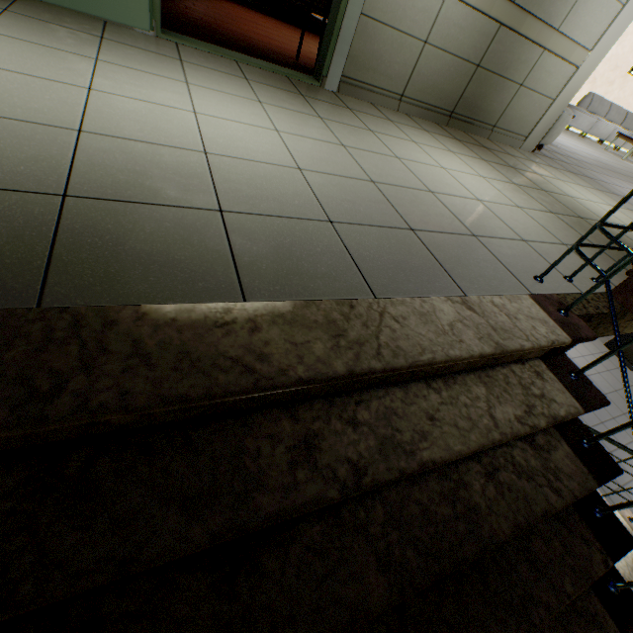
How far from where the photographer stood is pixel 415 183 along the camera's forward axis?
2.23m

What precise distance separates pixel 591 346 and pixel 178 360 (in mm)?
11189

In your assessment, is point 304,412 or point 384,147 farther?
point 384,147

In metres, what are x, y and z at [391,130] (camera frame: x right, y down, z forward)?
(0.72, -1.79, 3.03)

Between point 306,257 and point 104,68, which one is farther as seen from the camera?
point 104,68

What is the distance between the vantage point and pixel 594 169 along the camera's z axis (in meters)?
6.01

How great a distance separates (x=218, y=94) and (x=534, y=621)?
315cm

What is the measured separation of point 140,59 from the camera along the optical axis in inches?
84.0

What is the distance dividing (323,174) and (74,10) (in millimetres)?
2304

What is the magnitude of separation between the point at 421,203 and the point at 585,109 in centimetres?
1345

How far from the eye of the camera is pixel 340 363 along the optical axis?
3.08ft

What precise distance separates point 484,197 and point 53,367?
286 cm

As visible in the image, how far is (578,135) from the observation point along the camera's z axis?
434 inches

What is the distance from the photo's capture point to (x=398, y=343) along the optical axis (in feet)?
3.53

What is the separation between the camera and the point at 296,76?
10.3ft

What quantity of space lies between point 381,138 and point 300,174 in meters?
1.40

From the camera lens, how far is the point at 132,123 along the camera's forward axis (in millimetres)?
1513

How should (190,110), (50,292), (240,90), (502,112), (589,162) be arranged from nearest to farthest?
(50,292) < (190,110) < (240,90) < (502,112) < (589,162)

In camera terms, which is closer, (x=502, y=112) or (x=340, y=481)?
(x=340, y=481)

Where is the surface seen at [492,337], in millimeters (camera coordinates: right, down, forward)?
(706, 86, 1273)

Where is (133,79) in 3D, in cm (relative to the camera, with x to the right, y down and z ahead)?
(-108, -140, 187)

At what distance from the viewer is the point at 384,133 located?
2.88 meters

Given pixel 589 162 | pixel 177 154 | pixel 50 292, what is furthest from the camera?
pixel 589 162
